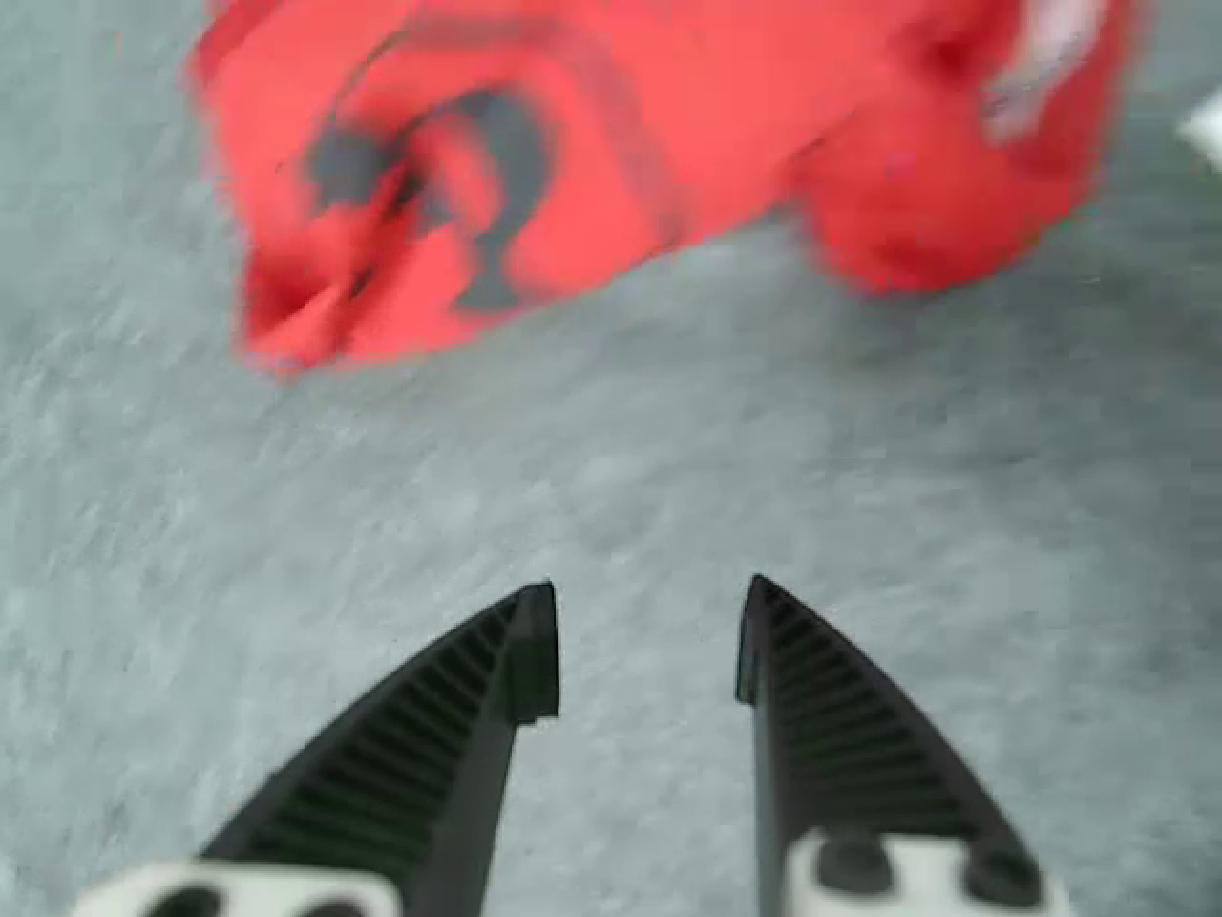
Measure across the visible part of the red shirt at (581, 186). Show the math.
Real span ~ 21.8 cm
Edges: (220, 186), (1087, 186)
Span in pixels = 1087 - 220 = 867 px
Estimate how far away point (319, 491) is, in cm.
27.3
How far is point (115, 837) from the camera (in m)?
0.30
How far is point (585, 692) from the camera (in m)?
0.26
